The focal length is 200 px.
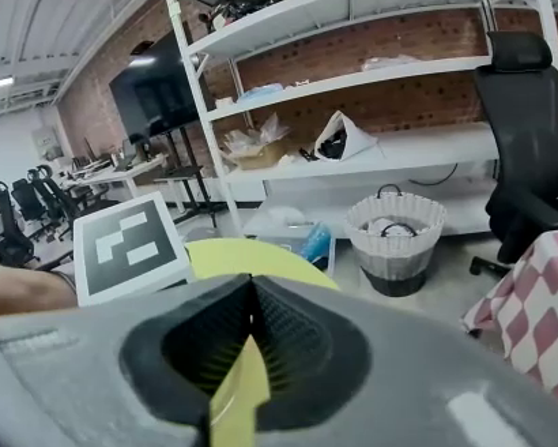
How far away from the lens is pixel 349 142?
3.293 feet

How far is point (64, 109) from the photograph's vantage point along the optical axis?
2371 millimetres

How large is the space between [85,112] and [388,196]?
14.419ft

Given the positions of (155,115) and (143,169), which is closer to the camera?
(155,115)

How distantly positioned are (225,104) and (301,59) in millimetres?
792

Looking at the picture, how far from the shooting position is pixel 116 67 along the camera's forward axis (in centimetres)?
161.8

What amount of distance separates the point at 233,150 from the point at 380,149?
0.880m

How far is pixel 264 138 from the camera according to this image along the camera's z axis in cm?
116.0

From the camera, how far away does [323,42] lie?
45.50 inches

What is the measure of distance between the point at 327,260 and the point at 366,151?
2.166 feet

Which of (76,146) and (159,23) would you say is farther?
(76,146)

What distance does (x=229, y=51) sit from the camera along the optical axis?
3.600 feet

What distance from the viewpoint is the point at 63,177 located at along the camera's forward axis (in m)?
2.475

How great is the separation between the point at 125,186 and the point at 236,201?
202.0 centimetres

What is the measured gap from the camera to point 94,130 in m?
2.359

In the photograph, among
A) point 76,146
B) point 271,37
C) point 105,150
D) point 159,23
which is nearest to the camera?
point 271,37

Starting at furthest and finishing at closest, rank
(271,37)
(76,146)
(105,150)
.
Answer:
(76,146) → (105,150) → (271,37)

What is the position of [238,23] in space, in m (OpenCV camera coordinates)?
(-0.174, -0.996, 0.713)

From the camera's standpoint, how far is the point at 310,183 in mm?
1832

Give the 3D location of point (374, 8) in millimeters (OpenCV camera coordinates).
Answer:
(679, -1270, 806)

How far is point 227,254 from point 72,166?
447.7 cm

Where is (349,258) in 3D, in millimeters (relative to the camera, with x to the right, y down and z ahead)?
(454, 233, 1361)

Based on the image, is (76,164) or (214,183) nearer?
(214,183)
